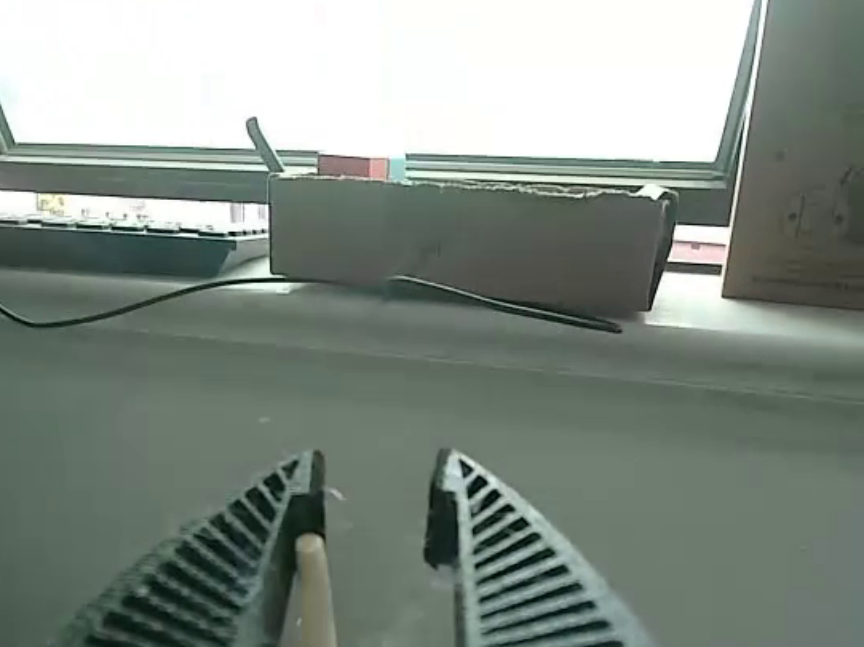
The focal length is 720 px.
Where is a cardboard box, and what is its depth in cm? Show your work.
Position in the image: (585, 250)
Edges: (270, 237), (669, 252)
Apparent size = sqrt((669 - 270)**2 + (252 - 237)**2) = 399 px
Physical size ~ 18.2 cm
Depth = focal length * physical size / apparent size = 720 * 18.2 / 399 = 32.8 cm
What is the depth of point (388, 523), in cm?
39.2
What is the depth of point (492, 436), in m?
0.364
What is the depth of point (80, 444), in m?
0.428
